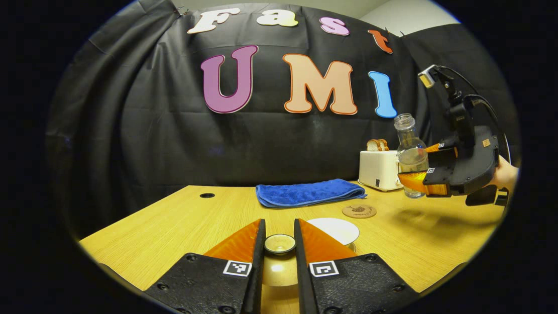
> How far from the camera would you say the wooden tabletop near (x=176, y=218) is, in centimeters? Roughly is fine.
Depth: 30 cm.
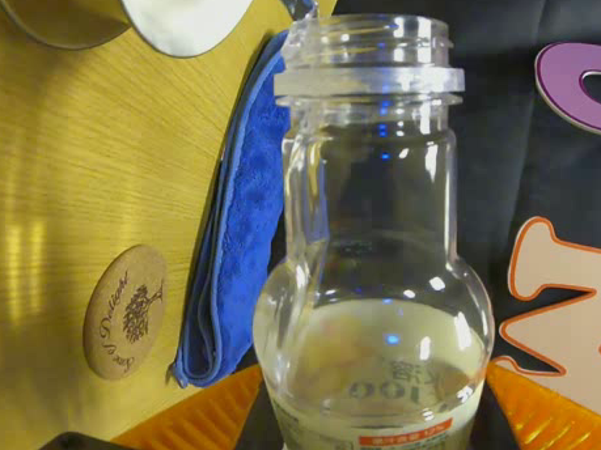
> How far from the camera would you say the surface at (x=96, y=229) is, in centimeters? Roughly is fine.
Depth: 22 cm.
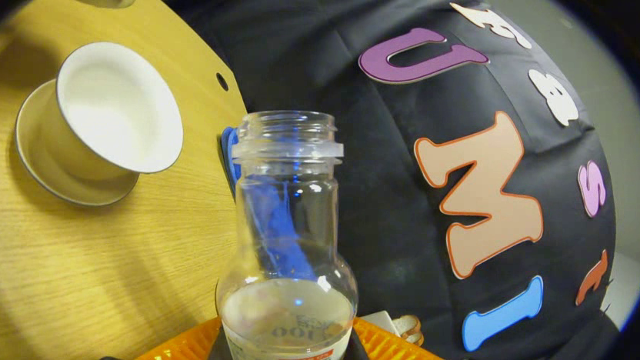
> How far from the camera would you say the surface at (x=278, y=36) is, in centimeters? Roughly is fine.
Depth: 66 cm.
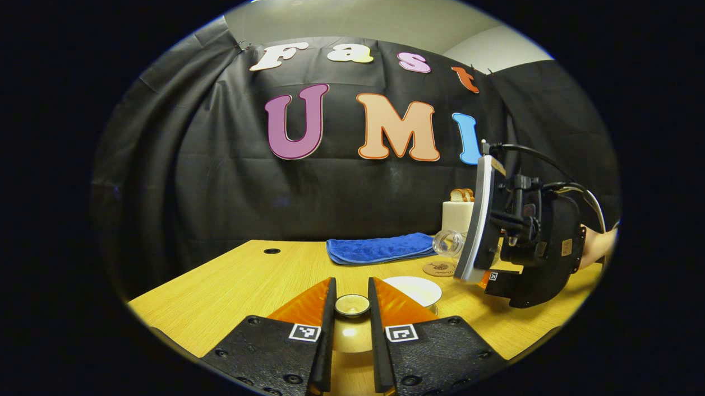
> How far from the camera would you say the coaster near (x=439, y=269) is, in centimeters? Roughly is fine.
Depth: 33 cm.
